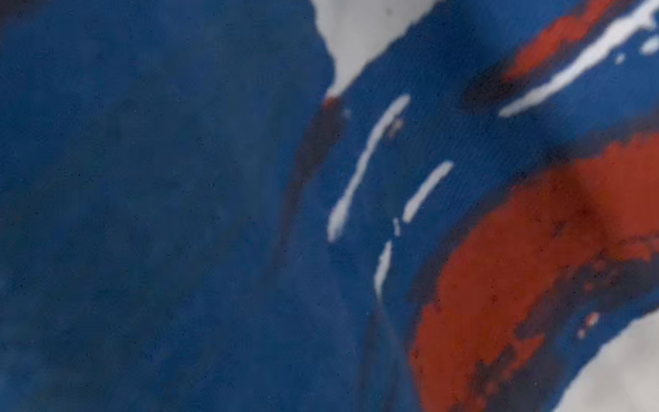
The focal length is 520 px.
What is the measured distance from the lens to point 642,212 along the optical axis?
0.107 m

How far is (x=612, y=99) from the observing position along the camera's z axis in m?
0.101

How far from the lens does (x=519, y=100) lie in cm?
10.6

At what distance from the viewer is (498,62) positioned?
0.105 meters

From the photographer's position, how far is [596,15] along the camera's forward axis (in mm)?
97

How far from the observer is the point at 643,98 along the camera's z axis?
9.9cm

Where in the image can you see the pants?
(116,222)

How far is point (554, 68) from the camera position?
0.102 meters

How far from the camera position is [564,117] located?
105 mm
